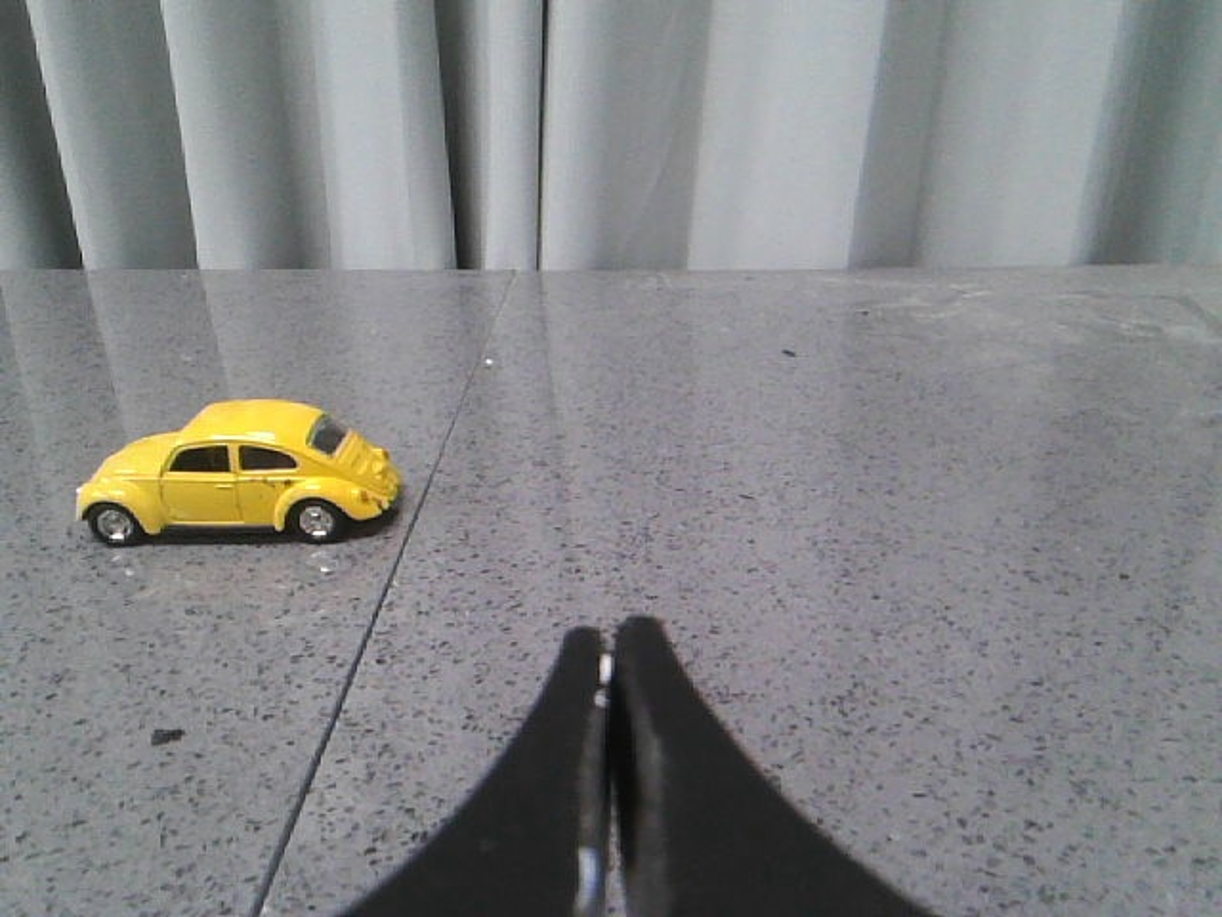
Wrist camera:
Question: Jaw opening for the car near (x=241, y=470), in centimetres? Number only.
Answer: 4.8

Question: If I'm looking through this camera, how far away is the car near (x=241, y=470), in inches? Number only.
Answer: 12.6

